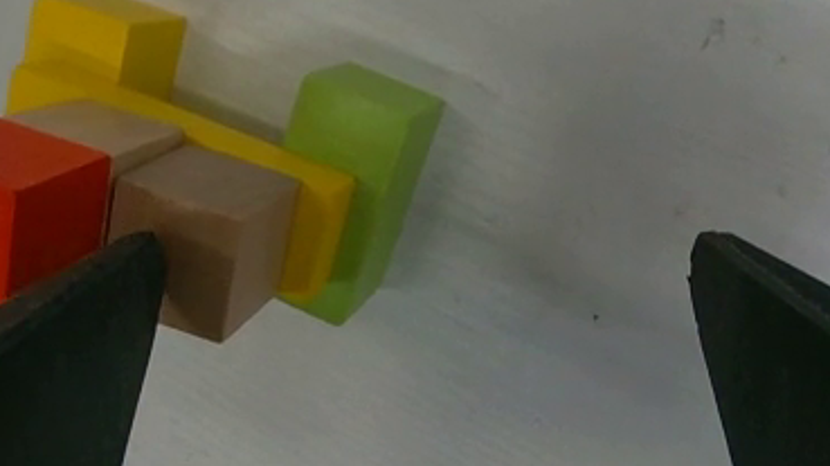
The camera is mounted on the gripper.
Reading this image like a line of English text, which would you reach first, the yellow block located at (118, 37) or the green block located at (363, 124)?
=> the yellow block
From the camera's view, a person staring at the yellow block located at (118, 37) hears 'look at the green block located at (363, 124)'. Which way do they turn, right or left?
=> right
